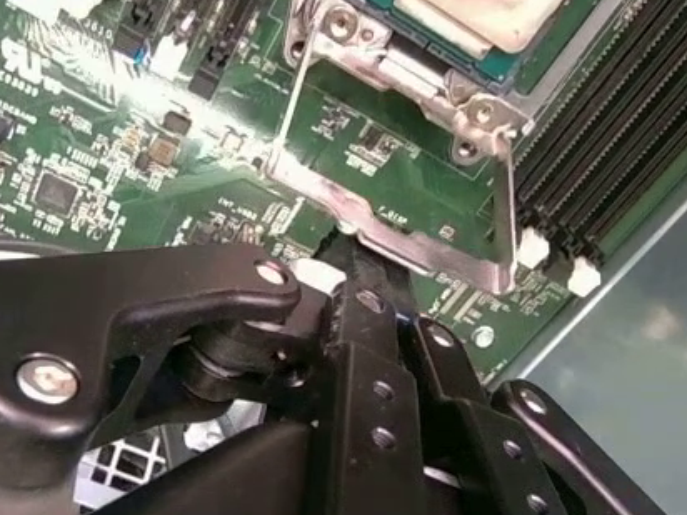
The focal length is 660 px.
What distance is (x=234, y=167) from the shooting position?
0.198 metres

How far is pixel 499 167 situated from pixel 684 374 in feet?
0.248

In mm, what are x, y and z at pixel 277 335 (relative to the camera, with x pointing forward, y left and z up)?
(114, 11, -14)

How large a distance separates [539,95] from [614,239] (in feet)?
0.180

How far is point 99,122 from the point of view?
189 mm

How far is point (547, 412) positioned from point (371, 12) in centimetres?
10.9

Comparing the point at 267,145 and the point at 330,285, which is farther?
the point at 267,145

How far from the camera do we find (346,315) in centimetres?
11.5

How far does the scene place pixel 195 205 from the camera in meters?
0.203

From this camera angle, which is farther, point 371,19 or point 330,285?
point 371,19

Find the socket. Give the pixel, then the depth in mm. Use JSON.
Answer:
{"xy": [346, 24], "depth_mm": 172}

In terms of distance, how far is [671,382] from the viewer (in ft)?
0.582

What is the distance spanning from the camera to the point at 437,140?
0.643 feet

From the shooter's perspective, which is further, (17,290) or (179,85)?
(179,85)

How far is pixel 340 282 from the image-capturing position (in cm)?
12.9

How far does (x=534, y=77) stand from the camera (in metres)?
0.186

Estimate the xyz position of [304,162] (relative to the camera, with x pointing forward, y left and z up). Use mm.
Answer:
(197, 12, 28)

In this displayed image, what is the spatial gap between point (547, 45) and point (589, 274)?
6.7 centimetres
